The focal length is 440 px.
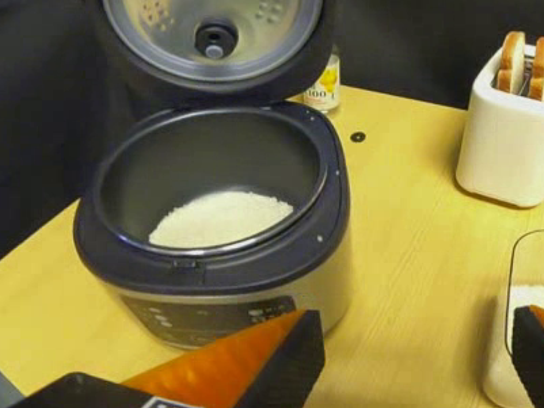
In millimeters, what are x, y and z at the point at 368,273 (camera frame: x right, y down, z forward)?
(98, 85, 450)

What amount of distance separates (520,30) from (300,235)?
0.567 metres

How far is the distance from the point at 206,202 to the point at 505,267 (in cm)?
33.5

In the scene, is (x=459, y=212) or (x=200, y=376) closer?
(x=200, y=376)

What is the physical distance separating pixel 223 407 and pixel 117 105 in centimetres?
108.7

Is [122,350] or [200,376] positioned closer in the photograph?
[200,376]

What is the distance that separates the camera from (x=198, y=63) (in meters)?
0.408

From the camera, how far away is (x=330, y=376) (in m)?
0.365

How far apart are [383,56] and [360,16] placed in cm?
9.3

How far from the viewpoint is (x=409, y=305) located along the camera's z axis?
1.345 feet

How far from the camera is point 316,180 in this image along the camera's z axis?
1.106 ft

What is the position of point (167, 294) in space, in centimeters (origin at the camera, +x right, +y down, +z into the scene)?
(-7.5, 7.1, 28.9)

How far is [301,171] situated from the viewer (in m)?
0.405

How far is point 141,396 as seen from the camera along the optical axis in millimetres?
97

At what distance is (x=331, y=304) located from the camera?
1.166 feet

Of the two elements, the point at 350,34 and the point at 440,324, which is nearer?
the point at 440,324

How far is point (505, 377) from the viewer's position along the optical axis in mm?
289

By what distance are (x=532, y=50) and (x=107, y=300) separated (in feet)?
2.030

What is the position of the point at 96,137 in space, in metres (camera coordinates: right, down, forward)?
(-0.464, -0.165, 1.056)

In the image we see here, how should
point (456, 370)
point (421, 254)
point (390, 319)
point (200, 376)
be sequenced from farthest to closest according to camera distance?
point (421, 254)
point (390, 319)
point (456, 370)
point (200, 376)

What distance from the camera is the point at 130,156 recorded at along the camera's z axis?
1.345 feet

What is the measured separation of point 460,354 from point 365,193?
26.7cm

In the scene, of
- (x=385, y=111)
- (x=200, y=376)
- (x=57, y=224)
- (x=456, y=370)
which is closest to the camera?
(x=200, y=376)
